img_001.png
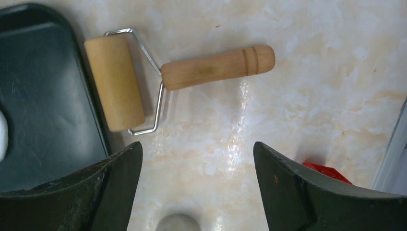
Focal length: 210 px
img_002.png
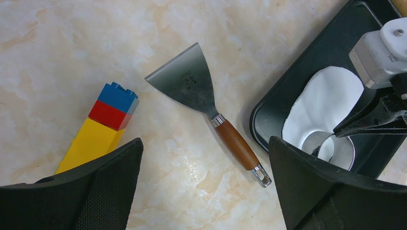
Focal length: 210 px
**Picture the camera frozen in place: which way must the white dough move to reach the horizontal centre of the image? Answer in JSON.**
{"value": "left"}

